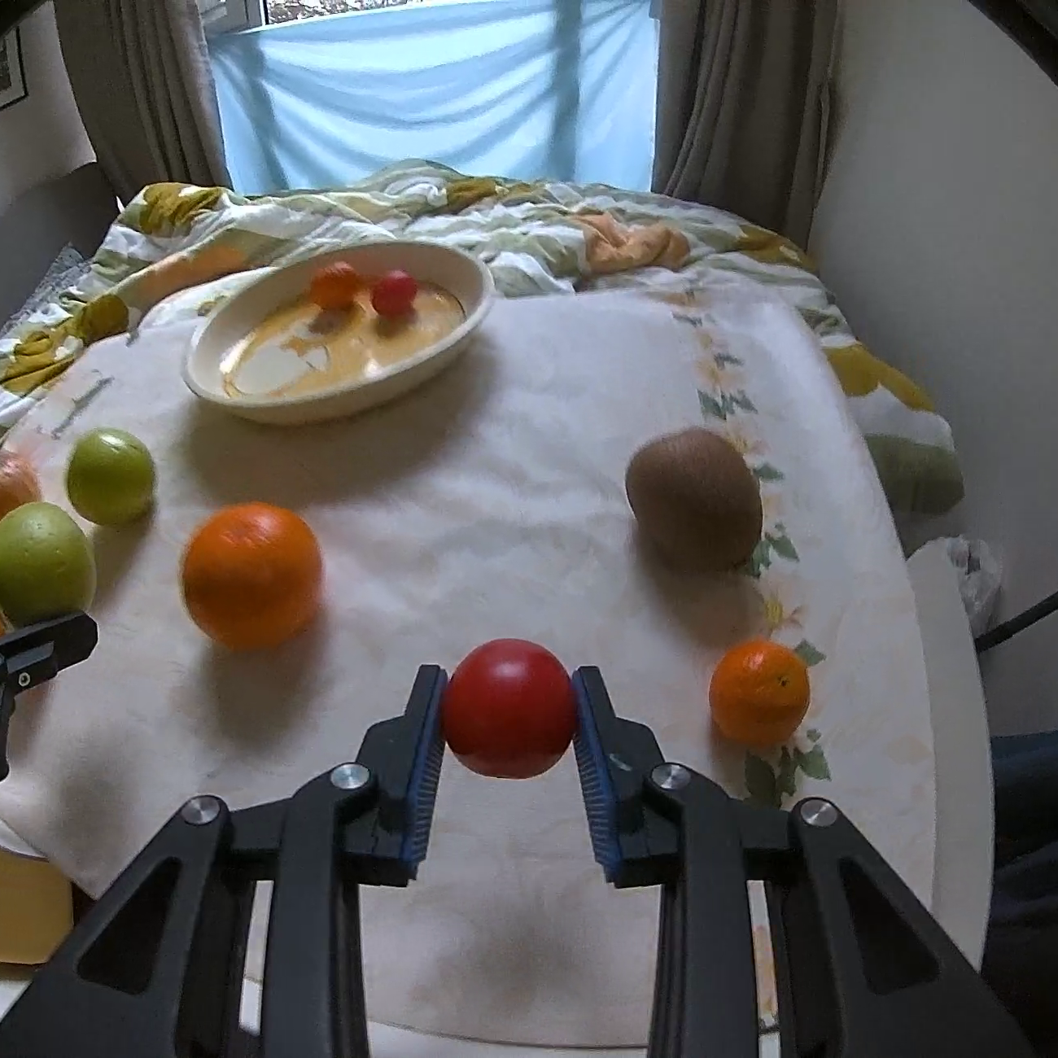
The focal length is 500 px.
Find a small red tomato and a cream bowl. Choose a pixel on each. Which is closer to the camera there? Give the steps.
Small red tomato: at (508, 706), depth ≈ 9.6 cm
Cream bowl: at (455, 343), depth ≈ 23.5 cm
Compare the depths: 9.6 < 23.5
Closer to the camera: small red tomato
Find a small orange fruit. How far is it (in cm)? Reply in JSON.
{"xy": [334, 285], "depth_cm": 28.8}
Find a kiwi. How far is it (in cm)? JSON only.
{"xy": [695, 499], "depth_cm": 17.9}
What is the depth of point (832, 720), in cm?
15.9
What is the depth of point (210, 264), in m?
0.709
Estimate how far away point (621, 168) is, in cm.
110.8
